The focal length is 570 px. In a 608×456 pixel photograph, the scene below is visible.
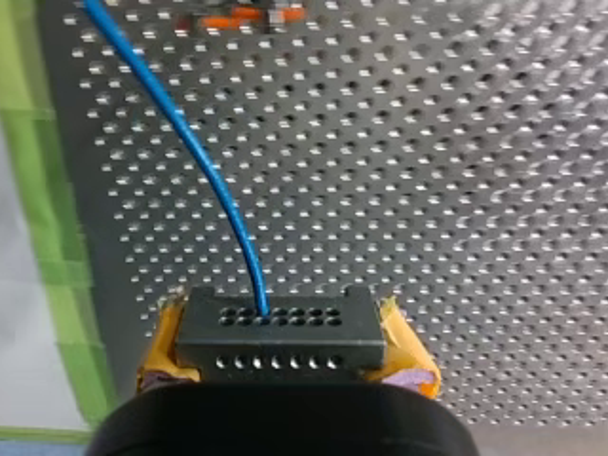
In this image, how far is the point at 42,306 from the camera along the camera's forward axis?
18.94 inches

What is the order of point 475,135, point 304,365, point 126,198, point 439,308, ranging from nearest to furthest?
point 304,365
point 475,135
point 126,198
point 439,308

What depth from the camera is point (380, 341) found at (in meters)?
0.112

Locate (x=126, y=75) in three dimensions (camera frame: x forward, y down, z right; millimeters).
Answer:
(365, -98, -114)

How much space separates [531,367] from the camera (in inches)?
18.94

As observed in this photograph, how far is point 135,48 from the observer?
35.7 centimetres

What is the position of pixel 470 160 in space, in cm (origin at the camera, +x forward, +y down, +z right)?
(38.5, -4.4, 10.9)

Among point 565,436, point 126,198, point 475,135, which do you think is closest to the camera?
point 475,135

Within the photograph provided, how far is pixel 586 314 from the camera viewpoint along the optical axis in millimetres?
448

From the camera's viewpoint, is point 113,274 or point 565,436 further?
point 565,436

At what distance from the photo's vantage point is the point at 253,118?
1.237 feet

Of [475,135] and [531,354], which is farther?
[531,354]

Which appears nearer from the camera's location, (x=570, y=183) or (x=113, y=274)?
(x=570, y=183)

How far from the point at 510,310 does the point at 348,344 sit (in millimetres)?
376

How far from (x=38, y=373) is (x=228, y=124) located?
1.065ft

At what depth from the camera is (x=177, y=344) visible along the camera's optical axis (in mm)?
111

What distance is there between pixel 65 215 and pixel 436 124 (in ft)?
0.907

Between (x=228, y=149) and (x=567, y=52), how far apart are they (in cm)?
21.4

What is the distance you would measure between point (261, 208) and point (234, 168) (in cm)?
3.6

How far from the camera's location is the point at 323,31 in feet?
1.132

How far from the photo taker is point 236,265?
44.3 centimetres

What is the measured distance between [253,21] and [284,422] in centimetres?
30.7

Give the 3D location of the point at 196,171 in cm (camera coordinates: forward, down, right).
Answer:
(39.9, -3.9, -7.6)
